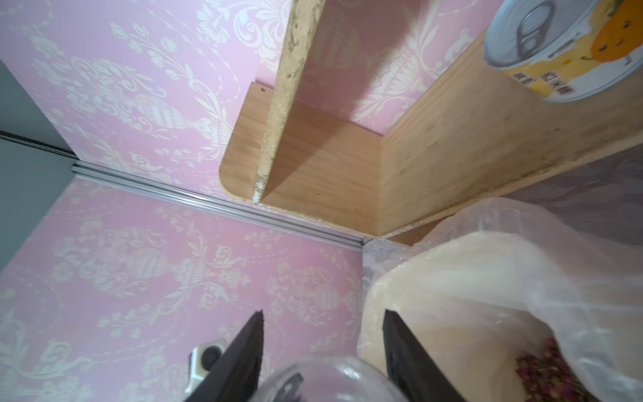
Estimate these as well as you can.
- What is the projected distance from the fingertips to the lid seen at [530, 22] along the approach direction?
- 129 millimeters
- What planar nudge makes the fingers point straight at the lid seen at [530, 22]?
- 143 millimeters to the right, 119 millimeters up
